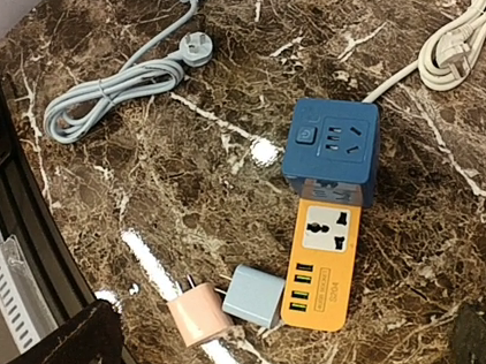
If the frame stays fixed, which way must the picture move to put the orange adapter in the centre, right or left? left
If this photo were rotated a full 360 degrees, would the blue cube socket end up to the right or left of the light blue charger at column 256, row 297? right
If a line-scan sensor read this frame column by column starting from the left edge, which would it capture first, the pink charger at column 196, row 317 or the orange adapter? the pink charger
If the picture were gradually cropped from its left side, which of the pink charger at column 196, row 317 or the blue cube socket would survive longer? the blue cube socket
